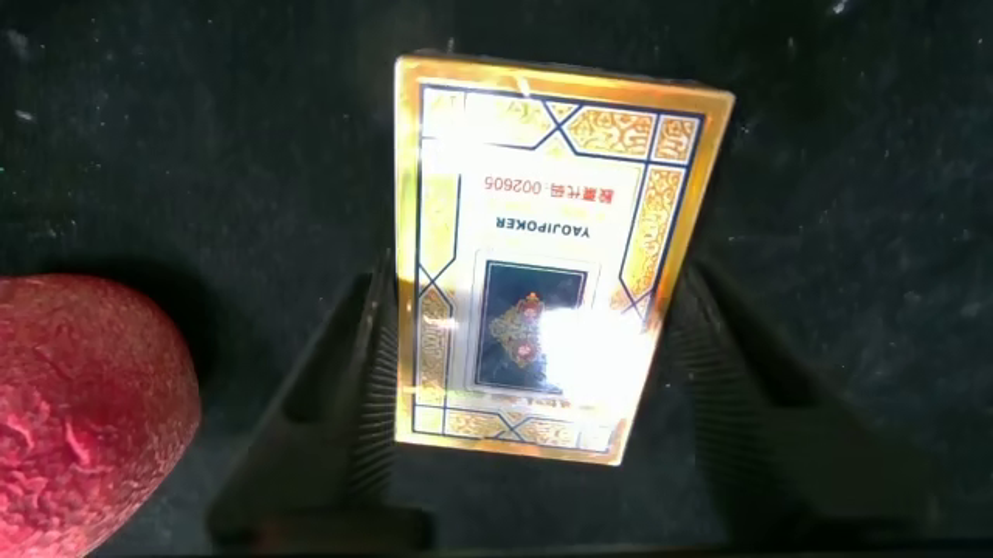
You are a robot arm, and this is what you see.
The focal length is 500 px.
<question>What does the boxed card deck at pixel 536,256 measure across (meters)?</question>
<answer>0.062 meters</answer>
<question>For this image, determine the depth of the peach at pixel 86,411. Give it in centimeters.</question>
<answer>10.1 centimeters</answer>
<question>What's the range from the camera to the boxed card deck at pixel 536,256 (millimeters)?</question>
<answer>107 millimeters</answer>
